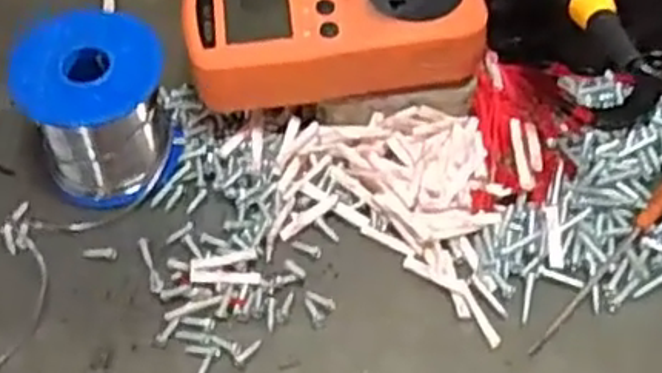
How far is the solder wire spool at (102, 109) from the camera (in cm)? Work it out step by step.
Opposite edges: (94, 9), (94, 209)
Physical span ≈ 8.7 cm
Apparent span = 209 − 9 = 200 px
Focal length ≈ 910 px
Depth = focal length × physical span ÷ apparent span = 910 × 8.7 ÷ 200 = 39.6 cm
